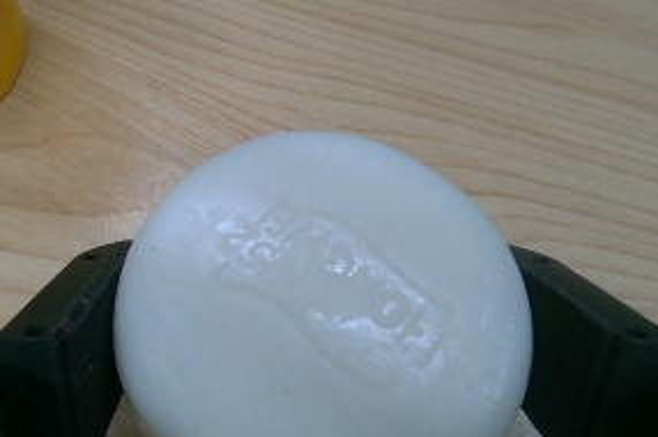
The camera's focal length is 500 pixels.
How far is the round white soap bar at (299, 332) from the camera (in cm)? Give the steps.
Physical size: about 5.9 cm
Opposite edges: (116, 332), (530, 332)
Size in the image = 530 - 116 = 414 px
Distance from the camera = focal length * physical size / size in the image = 500 * 5.9 / 414 = 7.1 cm
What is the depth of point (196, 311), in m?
0.070
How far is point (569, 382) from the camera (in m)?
0.073
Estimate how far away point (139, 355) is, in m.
0.070
